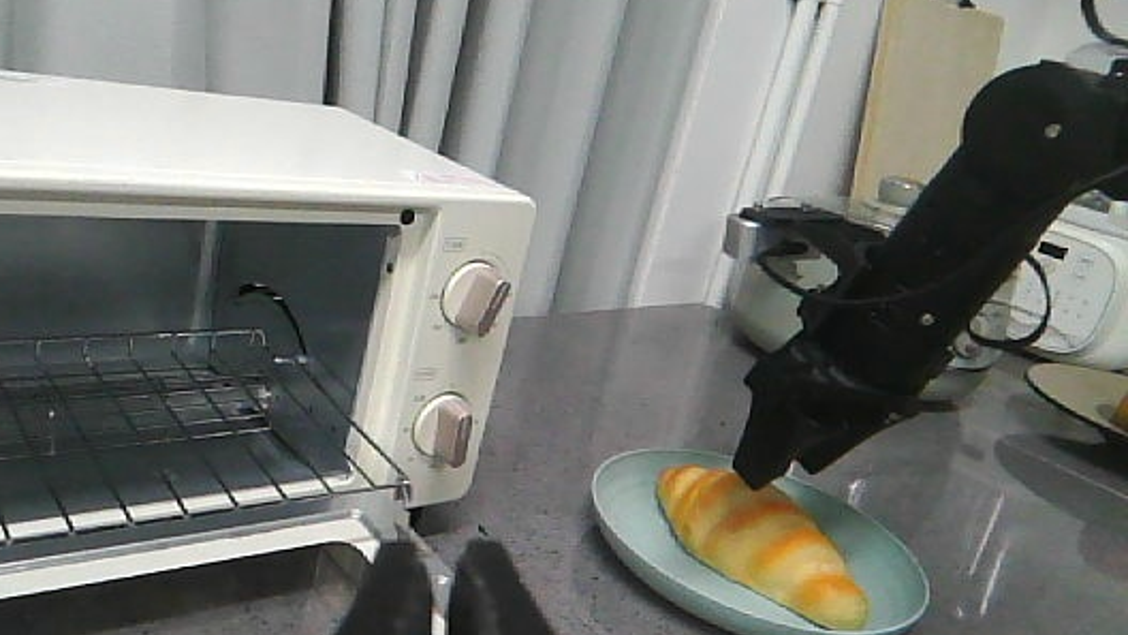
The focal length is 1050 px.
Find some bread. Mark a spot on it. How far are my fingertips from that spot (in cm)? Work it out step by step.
Where the fingertips would meet: at (442, 618), depth ~ 11.6 cm
Bread: at (750, 533), depth ~ 61.4 cm
Ahead = object depth - fingertip depth = 61.4 - 11.6 = 49.8 cm
Right of the fingertips ~ 17.8 cm
Down from the fingertips ~ 9.2 cm
Straight-line distance = sqrt(ahead**2 + right**2 + down**2) = sqrt(49.8**2 + 17.8**2 + 9.2**2) = 53.7 cm
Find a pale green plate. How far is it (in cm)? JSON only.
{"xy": [637, 531], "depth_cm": 64.1}
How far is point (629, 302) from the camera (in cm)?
114.0
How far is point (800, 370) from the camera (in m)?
0.56
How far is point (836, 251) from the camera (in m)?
0.57
